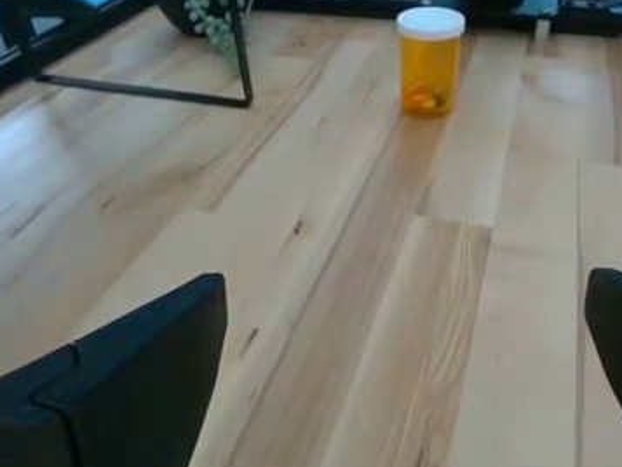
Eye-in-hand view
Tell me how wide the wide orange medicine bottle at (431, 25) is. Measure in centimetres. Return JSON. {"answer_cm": 3.9}
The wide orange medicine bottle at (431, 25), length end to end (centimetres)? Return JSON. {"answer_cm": 7.3}
